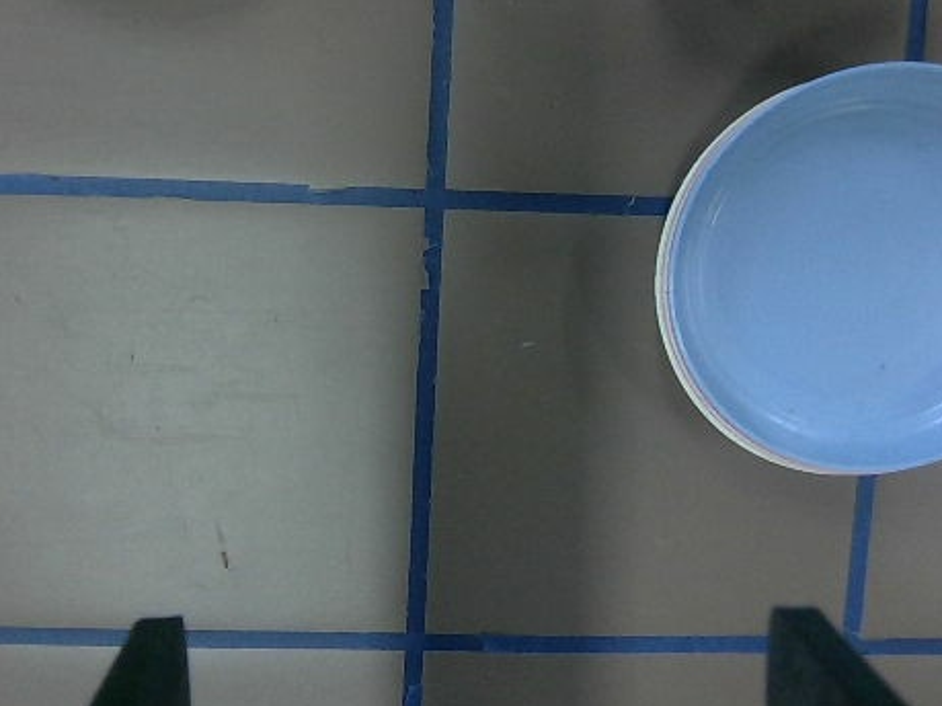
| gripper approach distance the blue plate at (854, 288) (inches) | 13.4 |
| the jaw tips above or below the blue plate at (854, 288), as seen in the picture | below |
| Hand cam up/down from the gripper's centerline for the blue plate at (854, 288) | up |
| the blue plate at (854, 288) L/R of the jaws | right |
